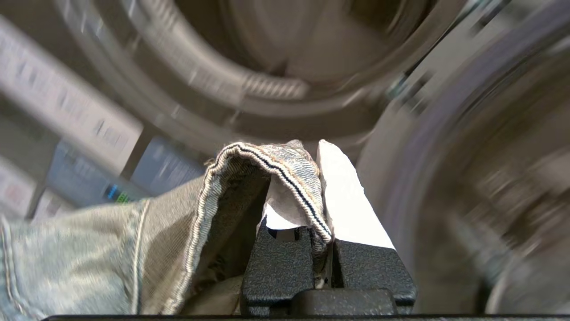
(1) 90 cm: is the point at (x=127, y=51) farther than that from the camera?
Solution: no
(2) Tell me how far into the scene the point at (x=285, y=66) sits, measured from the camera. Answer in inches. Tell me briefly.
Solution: From where the picture was taken, the point at (x=285, y=66) is about 15.0 in away.
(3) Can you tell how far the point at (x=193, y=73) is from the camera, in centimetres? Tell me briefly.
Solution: The point at (x=193, y=73) is at a depth of 39.1 cm.
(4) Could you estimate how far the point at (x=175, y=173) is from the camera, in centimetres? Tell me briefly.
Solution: The distance between the lens and the point at (x=175, y=173) is 43.8 cm.
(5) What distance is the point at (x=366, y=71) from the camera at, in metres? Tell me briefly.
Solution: The point at (x=366, y=71) has a depth from the camera of 0.354 m.
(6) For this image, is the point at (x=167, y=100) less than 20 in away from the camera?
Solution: yes
